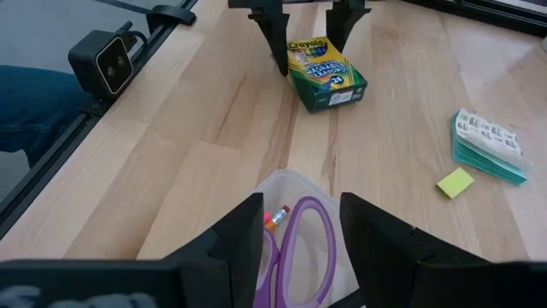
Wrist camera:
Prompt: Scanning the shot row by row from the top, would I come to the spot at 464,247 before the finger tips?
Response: no

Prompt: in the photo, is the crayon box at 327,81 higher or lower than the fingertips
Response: higher

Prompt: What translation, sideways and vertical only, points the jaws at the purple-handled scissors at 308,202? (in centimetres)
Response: 1.6 right; 5.4 down

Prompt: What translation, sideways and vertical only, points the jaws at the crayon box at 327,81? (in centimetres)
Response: 4.7 right; 2.5 up

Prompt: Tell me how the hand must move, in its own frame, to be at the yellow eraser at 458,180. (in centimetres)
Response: 17.9 right; 6.8 down; 16.0 forward

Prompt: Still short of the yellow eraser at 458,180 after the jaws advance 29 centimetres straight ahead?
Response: no

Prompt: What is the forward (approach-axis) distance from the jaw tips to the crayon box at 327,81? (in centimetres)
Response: 21.7

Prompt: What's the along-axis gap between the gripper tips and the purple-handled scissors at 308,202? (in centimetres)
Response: 9.2

